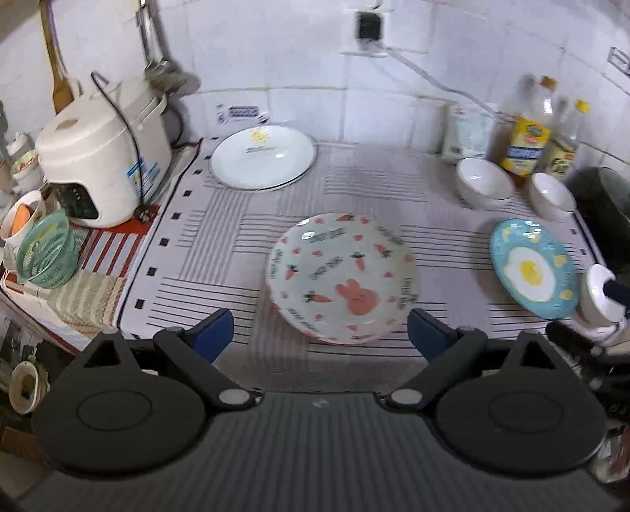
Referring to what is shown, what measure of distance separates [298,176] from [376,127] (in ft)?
0.692

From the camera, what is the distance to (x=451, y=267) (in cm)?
42.2

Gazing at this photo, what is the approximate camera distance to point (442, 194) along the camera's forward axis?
524 mm

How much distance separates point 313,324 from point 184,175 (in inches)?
15.79

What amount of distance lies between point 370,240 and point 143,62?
58.2 centimetres

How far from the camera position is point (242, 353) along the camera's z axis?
345 mm

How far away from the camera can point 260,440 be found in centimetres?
4.6

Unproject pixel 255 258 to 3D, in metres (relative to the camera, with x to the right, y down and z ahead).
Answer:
(-0.094, 0.024, 0.432)

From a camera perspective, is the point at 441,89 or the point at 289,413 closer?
the point at 289,413

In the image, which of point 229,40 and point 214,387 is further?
point 229,40

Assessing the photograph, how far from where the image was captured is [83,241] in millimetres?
446

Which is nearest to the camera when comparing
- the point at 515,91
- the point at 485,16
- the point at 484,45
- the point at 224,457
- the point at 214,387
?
the point at 224,457

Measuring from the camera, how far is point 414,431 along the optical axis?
4.7 cm

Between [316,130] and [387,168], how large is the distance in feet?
0.577

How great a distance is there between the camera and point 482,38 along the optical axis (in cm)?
38.7

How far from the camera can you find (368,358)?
34.3 centimetres

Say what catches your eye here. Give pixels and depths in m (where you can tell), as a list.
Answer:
- dark cooking pot [603,205]
- tabletop [221,244]: 0.446 m
- wooden spatula [55,67]
- white rice cooker [102,154]: 0.348 m
- ladle [158,59]: 0.449 m

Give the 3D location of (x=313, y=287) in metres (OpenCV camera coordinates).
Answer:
(-0.007, 0.061, 0.396)
